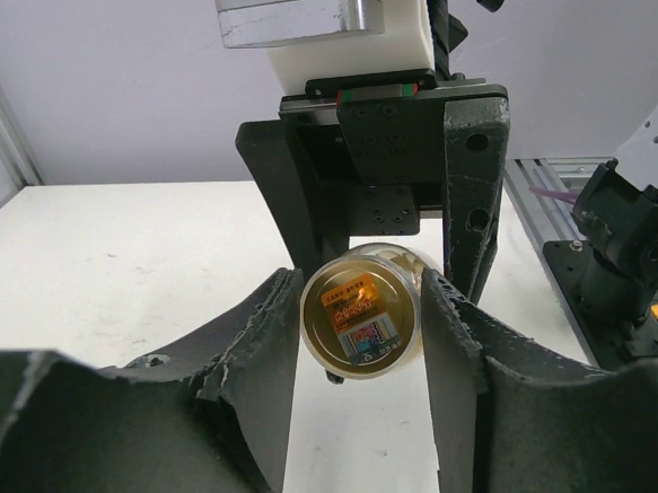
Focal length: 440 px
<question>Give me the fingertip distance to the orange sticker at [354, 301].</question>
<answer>Approximately 1.0 cm</answer>
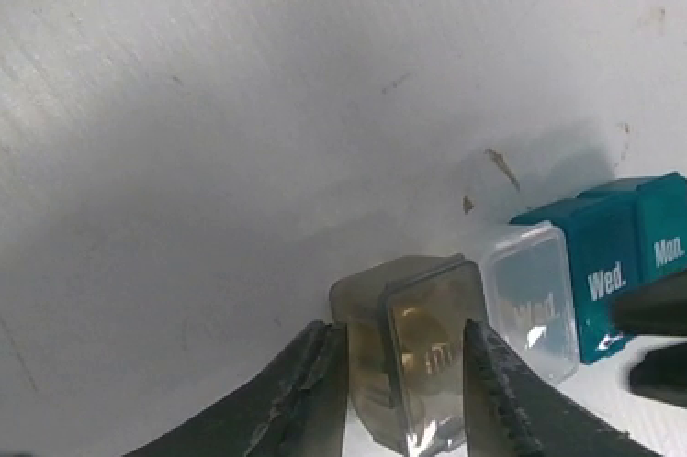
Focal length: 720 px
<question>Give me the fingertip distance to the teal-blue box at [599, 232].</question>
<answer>Approximately 6.2 cm</answer>
